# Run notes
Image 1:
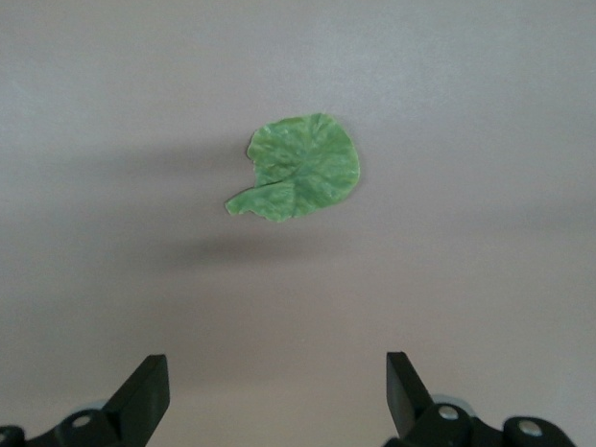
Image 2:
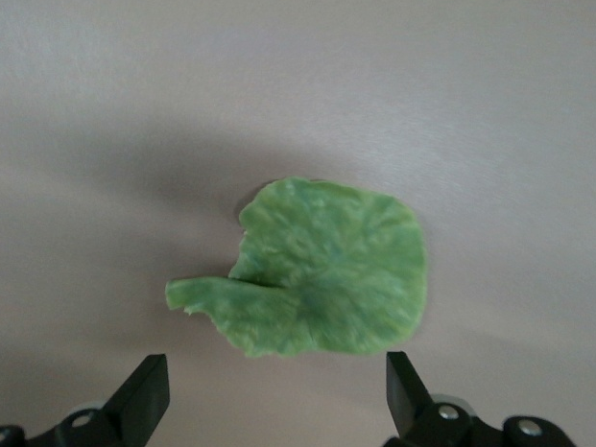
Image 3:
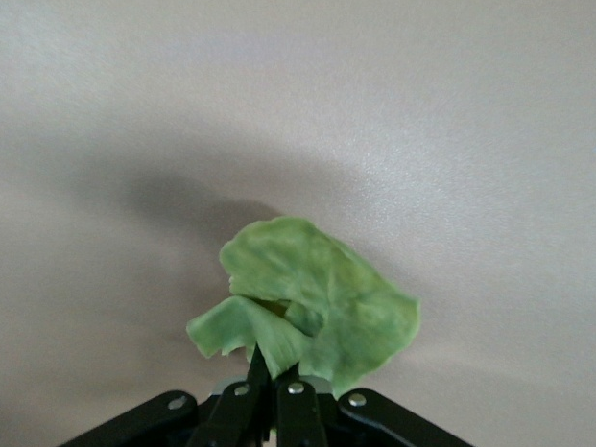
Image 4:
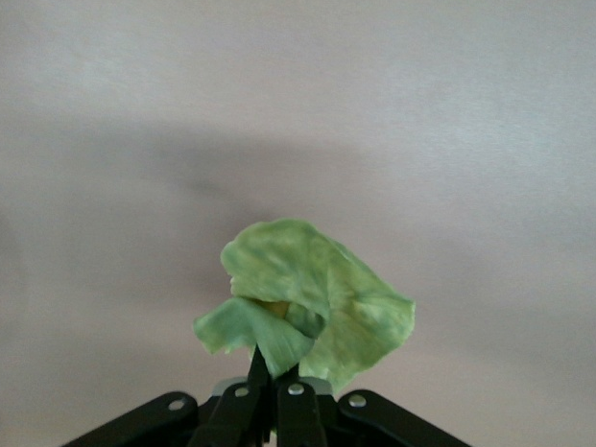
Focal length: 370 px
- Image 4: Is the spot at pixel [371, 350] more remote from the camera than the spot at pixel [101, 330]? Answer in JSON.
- {"result": false}
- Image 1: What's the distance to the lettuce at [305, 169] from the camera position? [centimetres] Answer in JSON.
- {"result_cm": 39.2}
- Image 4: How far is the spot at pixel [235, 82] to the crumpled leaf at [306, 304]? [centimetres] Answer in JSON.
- {"result_cm": 17.0}
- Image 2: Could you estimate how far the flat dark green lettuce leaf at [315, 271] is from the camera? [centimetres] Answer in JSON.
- {"result_cm": 21.3}
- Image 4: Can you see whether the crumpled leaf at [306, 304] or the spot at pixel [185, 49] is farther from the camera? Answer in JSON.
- {"result": "spot at pixel [185, 49]"}
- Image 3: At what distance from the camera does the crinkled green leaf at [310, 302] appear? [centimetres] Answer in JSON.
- {"result_cm": 14.5}
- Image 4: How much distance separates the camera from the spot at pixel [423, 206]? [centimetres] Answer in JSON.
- {"result_cm": 25.3}
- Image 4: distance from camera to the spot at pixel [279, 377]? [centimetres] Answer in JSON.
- {"result_cm": 13.0}
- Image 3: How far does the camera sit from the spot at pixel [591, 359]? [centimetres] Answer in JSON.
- {"result_cm": 17.5}
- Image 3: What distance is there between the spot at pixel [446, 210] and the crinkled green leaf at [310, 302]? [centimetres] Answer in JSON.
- {"result_cm": 7.7}
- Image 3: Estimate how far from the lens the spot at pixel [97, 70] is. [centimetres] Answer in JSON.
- {"result_cm": 16.3}
